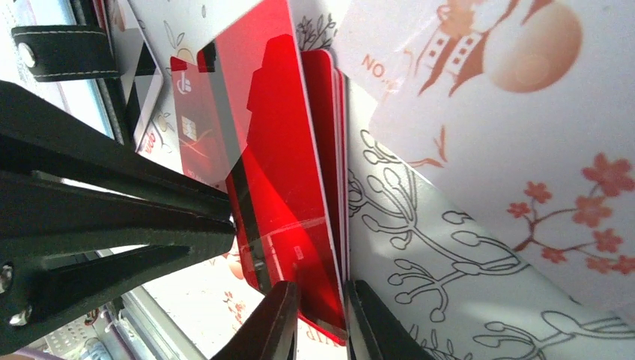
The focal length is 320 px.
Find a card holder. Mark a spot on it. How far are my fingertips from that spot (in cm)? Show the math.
Where the fingertips would meet: at (325, 297), depth ≈ 9.5 cm
Card holder: at (64, 50), depth ≈ 13.4 cm
Ahead = object depth - fingertip depth = 13.4 - 9.5 = 3.9 cm
Right of the fingertips ≈ -10.9 cm
Down from the fingertips ≈ -8.9 cm
Distance = sqrt(ahead^2 + right^2 + down^2) = sqrt(3.9^2 + (-10.9)^2 + (-8.9)^2) = 14.6 cm
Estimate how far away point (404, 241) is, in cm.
7.8
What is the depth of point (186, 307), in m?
0.22
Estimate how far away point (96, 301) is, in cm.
10.8
